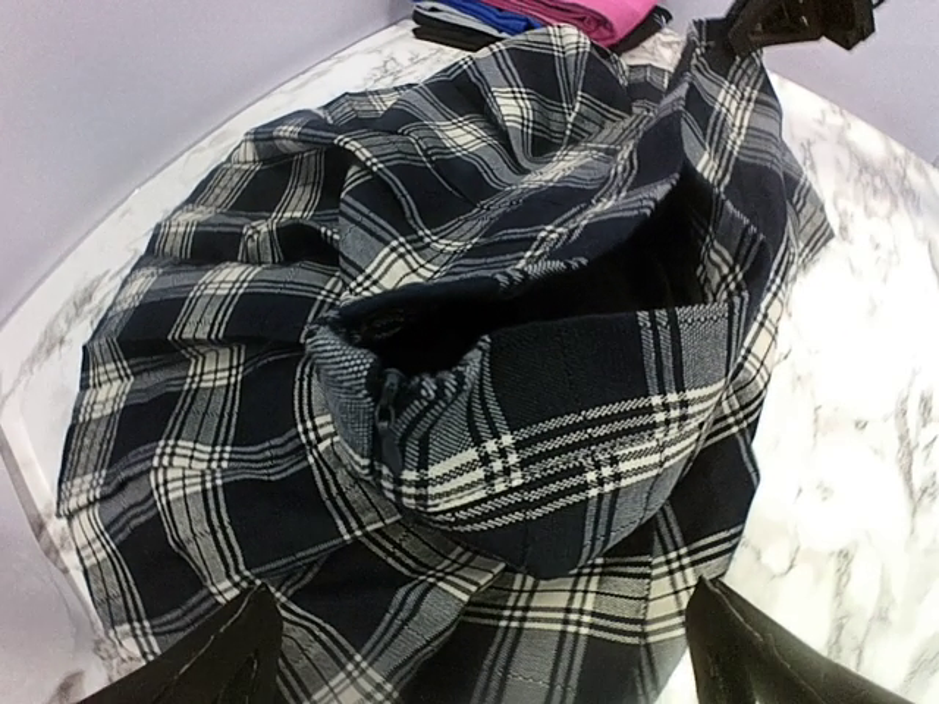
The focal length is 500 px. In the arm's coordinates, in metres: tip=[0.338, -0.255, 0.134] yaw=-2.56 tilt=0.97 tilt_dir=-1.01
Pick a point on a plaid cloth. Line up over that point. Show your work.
Plaid cloth: pixel (506, 462)
Where the gripper would land: (475, 624)
Offset right in the image ≈ 0.007 m
Offset up in the image ≈ 0.041 m
Image right, in the arm's axes = (cos(yaw), sin(yaw)) = (cos(-2.56), sin(-2.56)) = (-0.836, -0.549)
Image up, in the arm's axes = (-sin(yaw), cos(yaw)) = (0.549, -0.836)
Move = offset right × image right + offset up × image up = 0.007 × (-0.836, -0.549) + 0.041 × (0.549, -0.836) = (0.017, -0.038) m
Goal = tip + move = (0.338, -0.255) + (0.017, -0.038) = (0.355, -0.293) m
Distance to move = √(0.017² + (-0.038)²) = 0.042 m
Already lined up (within 0.02 m)? 0.042 ≥ 0.02, so no
